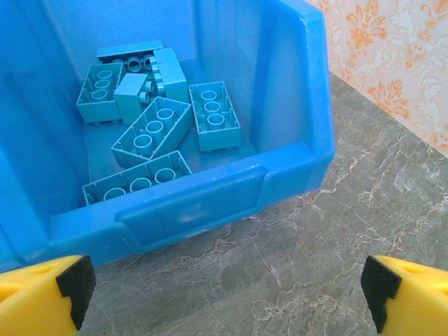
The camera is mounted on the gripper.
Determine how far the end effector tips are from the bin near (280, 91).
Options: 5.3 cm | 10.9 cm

10.9 cm

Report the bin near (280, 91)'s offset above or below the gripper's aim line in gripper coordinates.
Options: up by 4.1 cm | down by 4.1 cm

up by 4.1 cm

